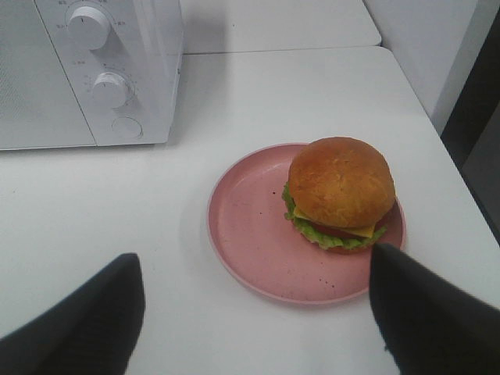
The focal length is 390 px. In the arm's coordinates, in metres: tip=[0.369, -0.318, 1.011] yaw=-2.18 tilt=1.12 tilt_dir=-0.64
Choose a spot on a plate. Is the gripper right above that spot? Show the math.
Plate: at (250, 235)
Spot straight below the gripper: below the picture
Offset right in the picture ≈ 0.019 m
Offset up in the picture ≈ 0.165 m
Picture right, in the arm's axes = (cos(yaw), sin(yaw)) = (cos(-2.18), sin(-2.18)) = (-0.572, -0.820)
Picture up, in the arm's axes = (-sin(yaw), cos(yaw)) = (0.820, -0.572)
Move = offset right * picture right + offset up * picture up = 0.019 * (-0.572, -0.820) + 0.165 * (0.820, -0.572) = (0.124, -0.110) m
Goal = tip + move = (0.369, -0.318) + (0.124, -0.110) = (0.493, -0.428) m
Distance to move = sqrt(0.124^2 + (-0.110)^2) = 0.166 m
Lined up (within 0.02 m)? 0.166 >= 0.02, so no
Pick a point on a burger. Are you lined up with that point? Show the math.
Burger: at (341, 188)
Spot straight below the gripper: below the picture
Offset right in the picture ≈ 0.088 m
Offset up in the picture ≈ 0.150 m
Picture right, in the arm's axes = (cos(yaw), sin(yaw)) = (cos(-2.18), sin(-2.18)) = (-0.572, -0.820)
Picture up, in the arm's axes = (-sin(yaw), cos(yaw)) = (0.820, -0.572)
Move = offset right * picture right + offset up * picture up = 0.088 * (-0.572, -0.820) + 0.150 * (0.820, -0.572) = (0.073, -0.158) m
Goal = tip + move = (0.369, -0.318) + (0.073, -0.158) = (0.442, -0.476) m
Distance to move = sqrt(0.073^2 + (-0.158)^2) = 0.174 m
Lined up (within 0.02 m)? 0.174 >= 0.02, so no
